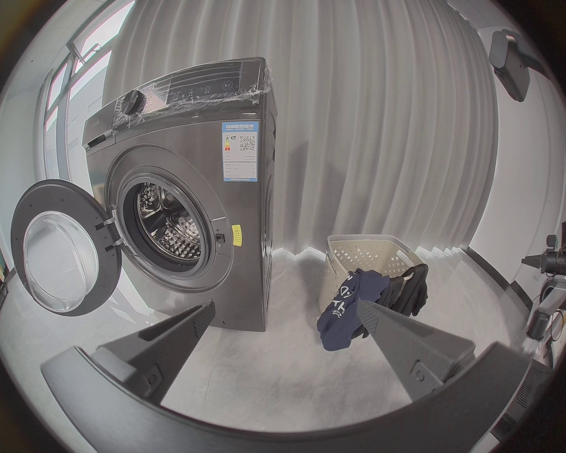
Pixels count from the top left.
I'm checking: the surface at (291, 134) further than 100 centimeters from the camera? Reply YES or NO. NO
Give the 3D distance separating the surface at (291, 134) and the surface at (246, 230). approximately 66.7 centimeters
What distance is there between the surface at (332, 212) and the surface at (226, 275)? approximately 73.0 centimeters
